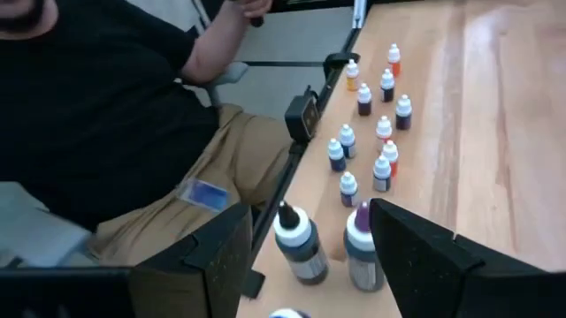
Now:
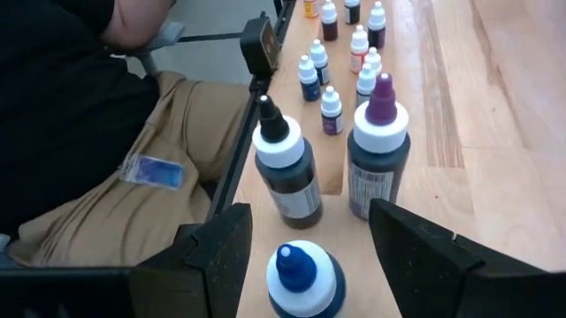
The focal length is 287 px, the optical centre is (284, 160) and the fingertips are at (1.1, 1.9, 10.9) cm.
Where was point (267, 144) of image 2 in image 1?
[283, 230]
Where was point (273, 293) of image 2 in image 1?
out of view
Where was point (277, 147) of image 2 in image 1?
[289, 233]
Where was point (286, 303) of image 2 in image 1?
out of view
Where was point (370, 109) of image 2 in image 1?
[357, 220]
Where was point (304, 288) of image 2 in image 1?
out of view
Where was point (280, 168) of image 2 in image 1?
[291, 247]
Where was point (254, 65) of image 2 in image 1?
[294, 133]
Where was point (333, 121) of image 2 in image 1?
[349, 197]
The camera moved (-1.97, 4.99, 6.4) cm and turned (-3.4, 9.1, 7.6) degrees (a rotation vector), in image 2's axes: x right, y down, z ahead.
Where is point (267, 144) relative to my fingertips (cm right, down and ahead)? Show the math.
Match in image 1: (283, 230)
Lens distortion: small
With the camera's turn undone = (283, 230) rotated by (3.4, -9.1, -7.6) degrees = (246, 215)
Shift in y = 215 - 144 = 71 px
Pixels from centre = 215 - 160 = 55 px
Depth = (focal length · move down - pixels from centre · move ahead) / shift = (287 · 4.99 - 55 · 6.4) / 71 = (1432.13 - 352) / 71 = 1080.13 / 71 = 15.2 cm
Right of the camera = (x - centre x) · depth / focal length = (267 - 284) · 15.2 / 287 = -0.9 cm
Down from the camera = (y - centre y) · depth / focal length = (144 - 160) · 15.2 / 287 = -0.8 cm
Offset = (right, down, depth) - fingertips = (-0.9, -0.8, 15.2) - (1.1, 1.9, 10.9) = (-2.0, -2.7, 4.3) cm
If I closed now, would that point be between the fingertips? no
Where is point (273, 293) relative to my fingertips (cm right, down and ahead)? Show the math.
Match in image 1: out of view, so can't triangulate
Estimated depth ≈ 10.9 cm
Right of the camera = (x - centre x) · depth / focal length = (273 - 284) · 10.9 / 287 = -0.4 cm
Down from the camera = (y - centre y) · depth / focal length = (293 - 160) · 10.9 / 287 = 5.1 cm
Offset = (right, down, depth) - fingertips = (-0.4, 5.1, 10.9) - (1.1, 1.9, 10.9) = (-1.5, 3.2, 0.0) cm
If I closed now, would that point be between the fingertips? no
